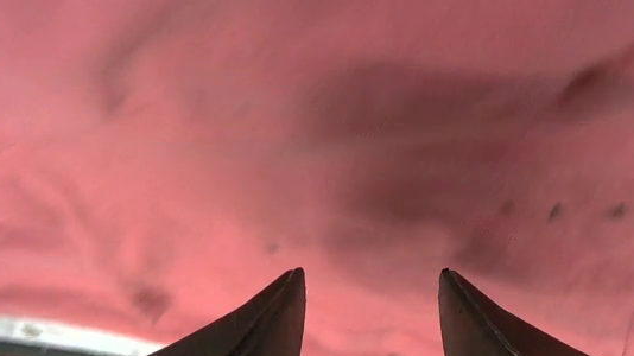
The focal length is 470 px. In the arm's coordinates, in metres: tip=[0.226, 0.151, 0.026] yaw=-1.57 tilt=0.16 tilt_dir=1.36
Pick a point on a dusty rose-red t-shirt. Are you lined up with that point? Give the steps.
Dusty rose-red t-shirt: at (224, 110)
Where the gripper would land: (380, 231)
Offset right in the image ≈ -0.044 m
Offset up in the image ≈ 0.048 m
Image right, in the arm's axes = (cos(yaw), sin(yaw)) = (cos(-1.57), sin(-1.57)) = (0.001, -1.000)
Image up, in the arm's axes = (-sin(yaw), cos(yaw)) = (1.000, 0.001)
Move = offset right * image right + offset up * image up = -0.044 * (0.001, -1.000) + 0.048 * (1.000, 0.001) = (0.048, 0.044) m
Goal = tip + move = (0.226, 0.151) + (0.048, 0.044) = (0.274, 0.195) m
Distance to move = sqrt(0.048^2 + 0.044^2) = 0.065 m
Lined up (within 0.02 m)? 0.065 >= 0.02, so no
